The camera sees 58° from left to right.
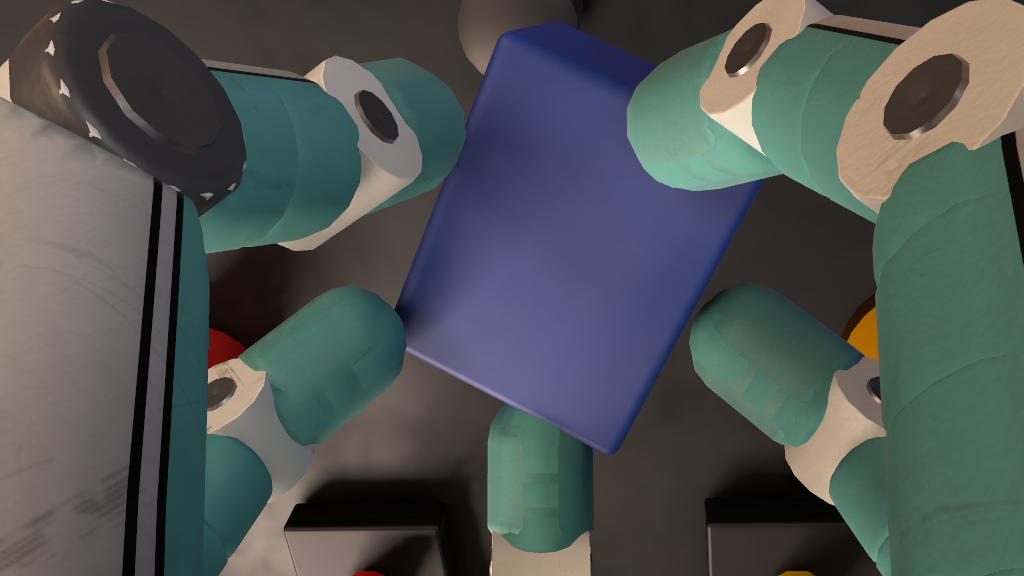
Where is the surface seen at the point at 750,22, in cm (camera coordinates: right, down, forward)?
(2.7, -3.0, 10.4)

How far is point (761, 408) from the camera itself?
137 mm

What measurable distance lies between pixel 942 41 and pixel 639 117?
0.051 metres

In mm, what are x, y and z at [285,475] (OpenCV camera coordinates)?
(-33, 28, 137)

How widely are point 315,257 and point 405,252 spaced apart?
3.6cm

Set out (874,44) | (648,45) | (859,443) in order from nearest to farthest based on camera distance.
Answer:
(874,44) < (859,443) < (648,45)

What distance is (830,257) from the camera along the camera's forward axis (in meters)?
0.331

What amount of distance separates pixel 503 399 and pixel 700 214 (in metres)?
0.045

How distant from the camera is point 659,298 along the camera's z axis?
14.1cm

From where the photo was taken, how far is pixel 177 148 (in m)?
0.069

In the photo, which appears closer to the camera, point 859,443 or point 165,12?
point 859,443

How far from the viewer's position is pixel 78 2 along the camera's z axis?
6.8 cm

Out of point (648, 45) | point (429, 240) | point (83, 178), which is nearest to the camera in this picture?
point (83, 178)

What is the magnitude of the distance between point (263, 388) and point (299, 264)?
234 millimetres

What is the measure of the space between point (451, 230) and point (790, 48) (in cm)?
6.8

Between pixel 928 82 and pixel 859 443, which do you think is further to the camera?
pixel 859 443

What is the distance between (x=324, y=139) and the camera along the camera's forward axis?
0.090 m

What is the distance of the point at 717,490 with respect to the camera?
1.259 feet

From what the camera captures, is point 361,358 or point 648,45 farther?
point 648,45

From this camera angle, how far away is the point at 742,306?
0.139 m

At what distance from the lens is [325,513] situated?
0.406m

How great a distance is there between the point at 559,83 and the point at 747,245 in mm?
214

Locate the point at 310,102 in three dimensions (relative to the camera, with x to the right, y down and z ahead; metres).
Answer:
(-0.020, -0.018, 0.090)
